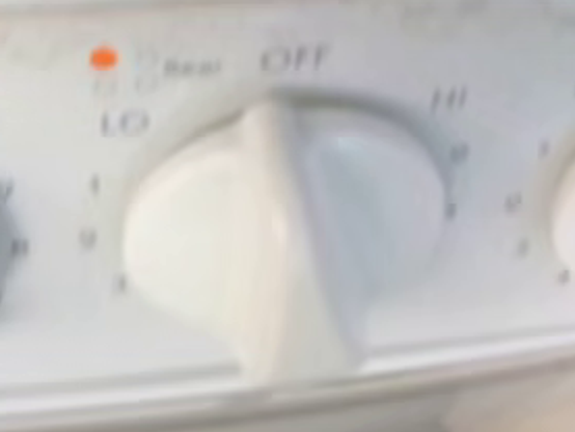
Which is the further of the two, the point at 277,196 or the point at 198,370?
the point at 198,370

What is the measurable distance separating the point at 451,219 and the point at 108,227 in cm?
5.7

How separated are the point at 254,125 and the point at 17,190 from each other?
0.038 m

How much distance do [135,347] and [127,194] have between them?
1.68 inches

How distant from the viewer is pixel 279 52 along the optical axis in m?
0.173

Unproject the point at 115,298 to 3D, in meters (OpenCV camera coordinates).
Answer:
(-0.029, 0.014, 0.209)

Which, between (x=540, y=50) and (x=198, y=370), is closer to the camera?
(x=540, y=50)

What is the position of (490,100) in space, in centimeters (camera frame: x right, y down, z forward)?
(3.0, -1.7, 18.9)

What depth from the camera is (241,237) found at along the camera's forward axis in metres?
0.179

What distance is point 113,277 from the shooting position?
0.205 m

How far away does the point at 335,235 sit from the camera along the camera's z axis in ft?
0.581

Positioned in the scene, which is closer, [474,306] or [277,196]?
[277,196]

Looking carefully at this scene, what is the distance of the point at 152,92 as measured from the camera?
0.571 ft

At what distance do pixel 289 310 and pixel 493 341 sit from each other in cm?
7.7

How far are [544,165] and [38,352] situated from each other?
0.299 ft

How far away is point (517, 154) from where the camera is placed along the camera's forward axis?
20.0cm

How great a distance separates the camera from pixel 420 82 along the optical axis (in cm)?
18.3

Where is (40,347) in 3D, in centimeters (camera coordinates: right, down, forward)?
(-4.3, 2.3, 21.6)

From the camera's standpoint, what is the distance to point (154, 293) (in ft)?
0.648

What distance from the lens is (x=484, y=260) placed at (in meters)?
0.221
